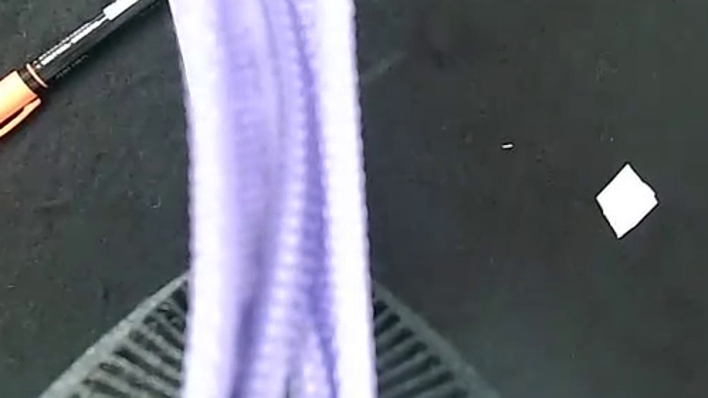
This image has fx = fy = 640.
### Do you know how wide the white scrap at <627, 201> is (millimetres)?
22 millimetres

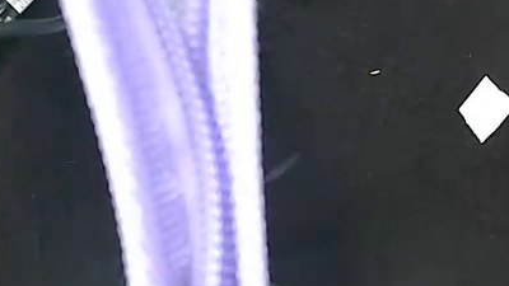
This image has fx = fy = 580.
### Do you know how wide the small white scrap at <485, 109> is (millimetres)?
21 millimetres

